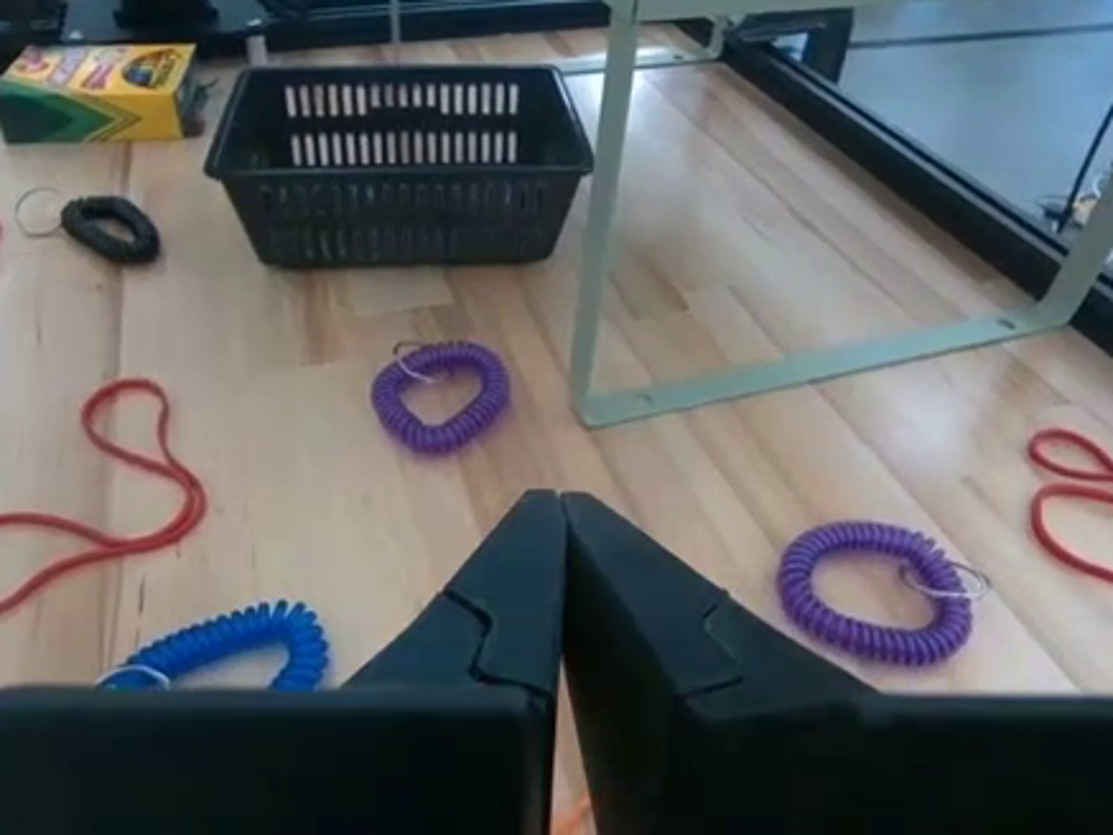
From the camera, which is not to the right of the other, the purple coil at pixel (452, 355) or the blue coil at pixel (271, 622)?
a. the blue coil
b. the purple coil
a.
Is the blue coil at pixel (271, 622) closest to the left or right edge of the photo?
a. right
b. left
b.
